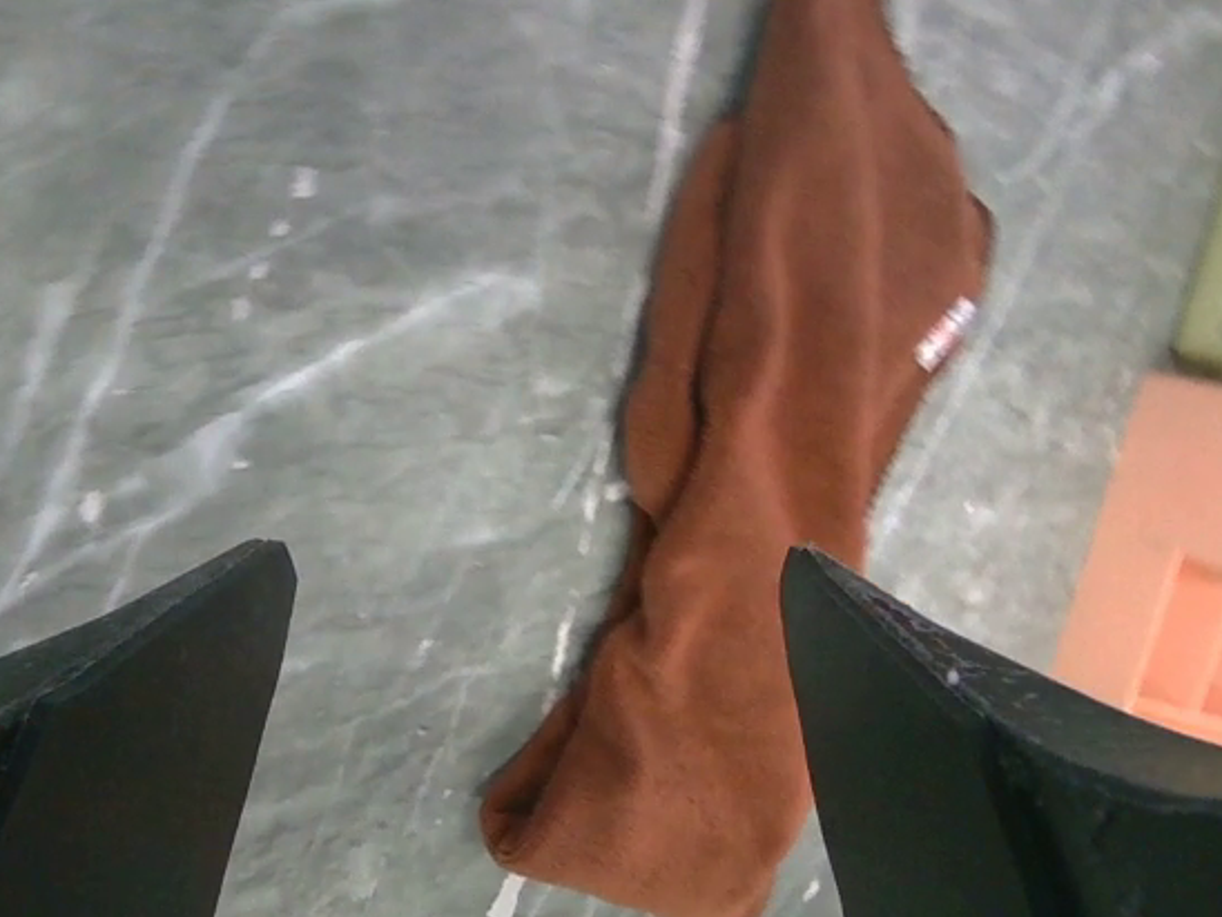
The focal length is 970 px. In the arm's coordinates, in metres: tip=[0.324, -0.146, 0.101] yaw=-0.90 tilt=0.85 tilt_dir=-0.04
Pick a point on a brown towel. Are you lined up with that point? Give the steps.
Brown towel: at (821, 259)
Spot straight below the gripper: (301, 425)
Offset right in the picture ≈ 0.141 m
Offset up in the picture ≈ 0.034 m
Picture right, in the arm's axes = (cos(yaw), sin(yaw)) = (cos(-0.90), sin(-0.90)) = (0.622, -0.783)
Picture up, in the arm's axes = (-sin(yaw), cos(yaw)) = (0.783, 0.622)
Move = offset right × picture right + offset up × picture up = 0.141 × (0.622, -0.783) + 0.034 × (0.783, 0.622) = (0.114, -0.089) m
New position = tip + move = (0.324, -0.146) + (0.114, -0.089) = (0.438, -0.235) m
Length of the move = √(0.114² + (-0.089)²) = 0.145 m
Lined up (within 0.02 m)? 0.145 ≥ 0.02, so no
